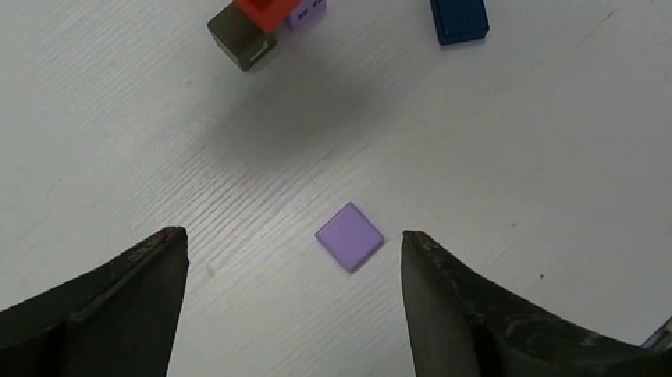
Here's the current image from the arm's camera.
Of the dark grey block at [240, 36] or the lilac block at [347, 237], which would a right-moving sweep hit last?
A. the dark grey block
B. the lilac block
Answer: B
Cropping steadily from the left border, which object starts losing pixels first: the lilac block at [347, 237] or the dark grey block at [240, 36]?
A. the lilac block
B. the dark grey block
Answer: B
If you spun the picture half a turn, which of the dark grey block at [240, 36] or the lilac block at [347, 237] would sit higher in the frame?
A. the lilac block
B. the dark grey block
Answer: A
